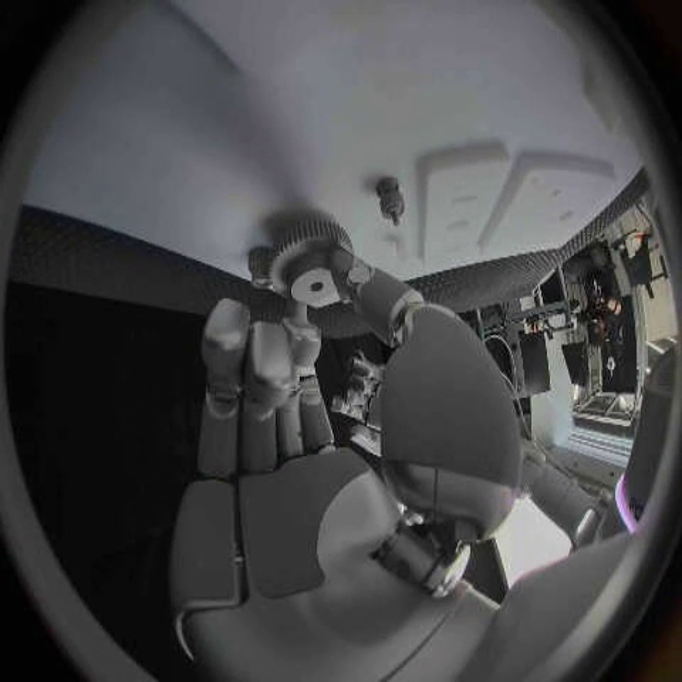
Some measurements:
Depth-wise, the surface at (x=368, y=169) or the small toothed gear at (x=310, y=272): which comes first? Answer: The surface at (x=368, y=169)
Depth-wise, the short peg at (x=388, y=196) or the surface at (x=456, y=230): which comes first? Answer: The short peg at (x=388, y=196)
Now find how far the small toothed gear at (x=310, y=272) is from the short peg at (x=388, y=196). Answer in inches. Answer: 2.3 in
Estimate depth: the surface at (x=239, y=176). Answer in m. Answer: 0.073 m
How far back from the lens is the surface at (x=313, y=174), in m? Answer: 0.083 m
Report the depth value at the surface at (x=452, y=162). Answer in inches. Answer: 2.7 in
